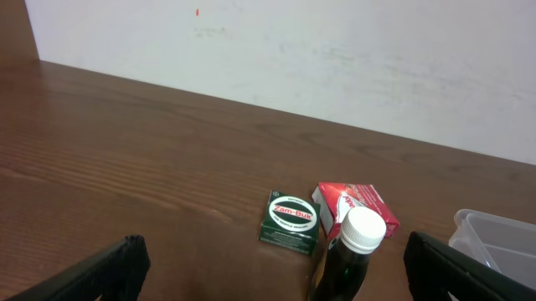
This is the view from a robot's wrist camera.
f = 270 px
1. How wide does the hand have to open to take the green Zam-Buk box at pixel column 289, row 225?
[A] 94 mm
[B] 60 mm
B
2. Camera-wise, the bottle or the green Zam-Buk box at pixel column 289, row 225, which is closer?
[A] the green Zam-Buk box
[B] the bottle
B
